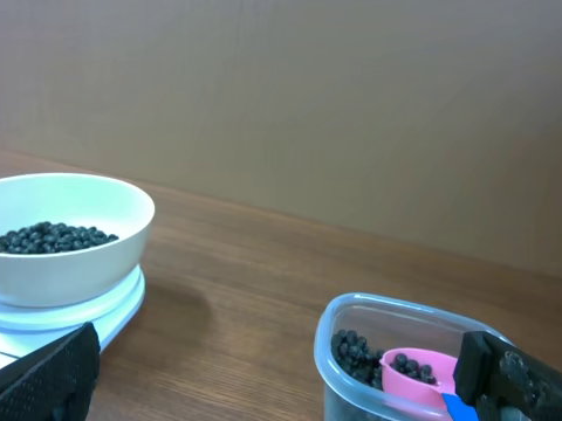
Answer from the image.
Approach-axis distance from fingertips to the pink scoop, please.
Answer: 0.118 metres.
Euclidean distance, fingertips → the white bowl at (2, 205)?
Answer: 0.385 metres.
What forward advance puts the fingertips level with the scale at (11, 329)?
Answer: 0.156 metres.
Does the scale sit on the left-hand side of the gripper in this picture?
Answer: Yes.
Relative to the hand, does the pink scoop fall on the left or right?
Answer: Right.
